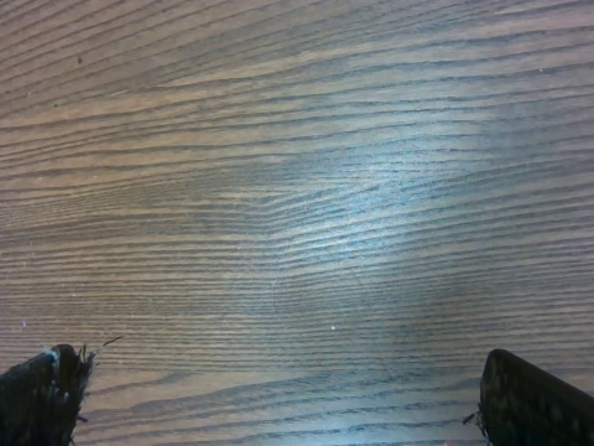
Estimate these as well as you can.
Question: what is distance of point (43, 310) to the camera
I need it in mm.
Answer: 245

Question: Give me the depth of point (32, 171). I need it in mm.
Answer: 250

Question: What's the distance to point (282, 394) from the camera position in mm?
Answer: 207

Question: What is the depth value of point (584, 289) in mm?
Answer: 176

